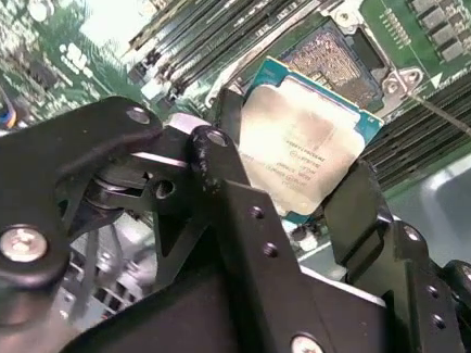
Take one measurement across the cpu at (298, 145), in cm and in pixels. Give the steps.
Actual size ≈ 4.2 cm
Edge pixels: (241, 111), (345, 173)
Apparent size = √((345 − 241)² + (173 − 111)²) = 121 px
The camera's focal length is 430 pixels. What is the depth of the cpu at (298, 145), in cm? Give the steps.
Distance from the camera = focal length × actual size / apparent size = 430 × 4.2 / 121 = 14.9 cm
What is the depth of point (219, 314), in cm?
6.9
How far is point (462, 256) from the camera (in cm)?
21.6
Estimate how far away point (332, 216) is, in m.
0.148
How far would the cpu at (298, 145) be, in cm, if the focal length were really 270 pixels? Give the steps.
Distance from the camera = focal length × actual size / apparent size = 270 × 4.2 / 121 = 9.4 cm
